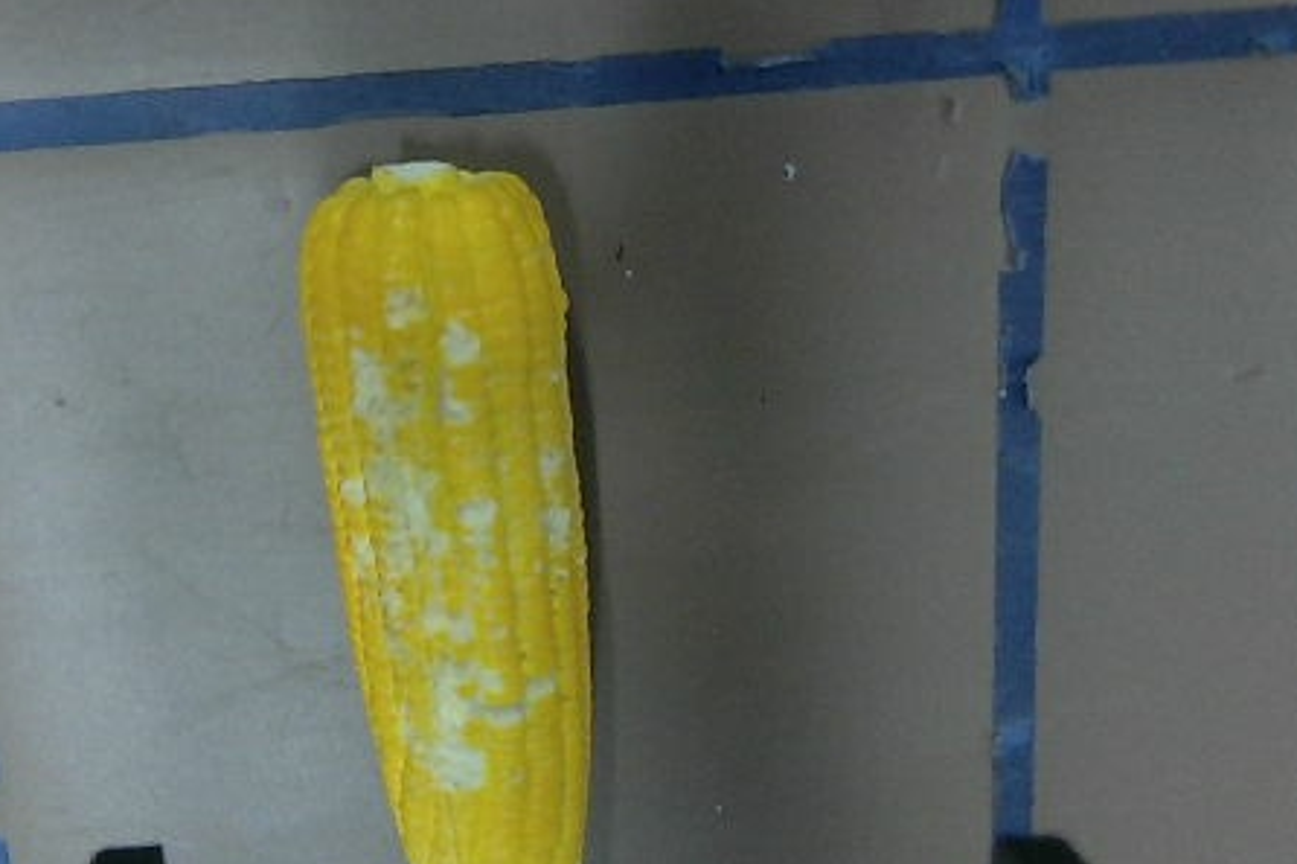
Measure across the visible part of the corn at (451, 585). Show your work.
True size: about 4.7 cm
Edges: (348, 599), (590, 567)
Size in pixels = sqrt((590 - 348)^2 + (599 - 567)^2) = 244 px
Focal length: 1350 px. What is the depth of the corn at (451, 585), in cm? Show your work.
Distance from the camera = focal length * true size / size in pixels = 1350 * 4.7 / 244 = 26.0 cm
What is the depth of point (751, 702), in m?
0.30
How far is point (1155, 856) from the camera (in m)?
0.32
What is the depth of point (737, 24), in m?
0.27
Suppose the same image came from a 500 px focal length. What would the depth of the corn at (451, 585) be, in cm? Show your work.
Distance from the camera = focal length * true size / size in pixels = 500 * 4.7 / 244 = 9.6 cm
